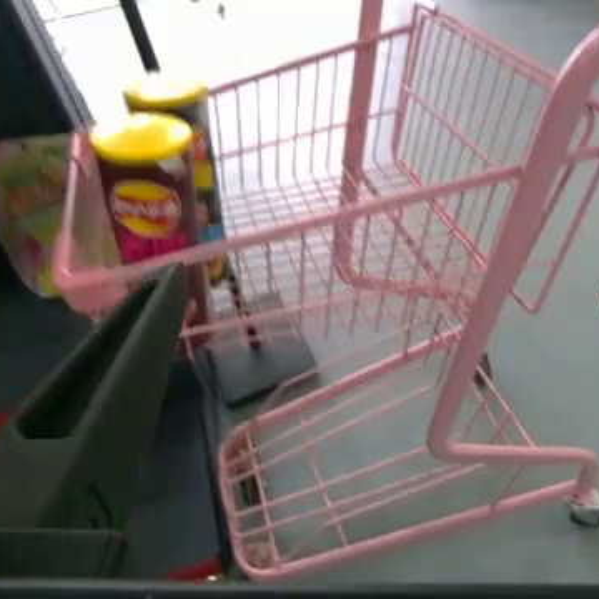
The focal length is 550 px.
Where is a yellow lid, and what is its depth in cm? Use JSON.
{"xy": [148, 138], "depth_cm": 38.2}
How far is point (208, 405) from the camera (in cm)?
109.1
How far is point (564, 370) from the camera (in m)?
1.23
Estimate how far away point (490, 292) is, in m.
0.49
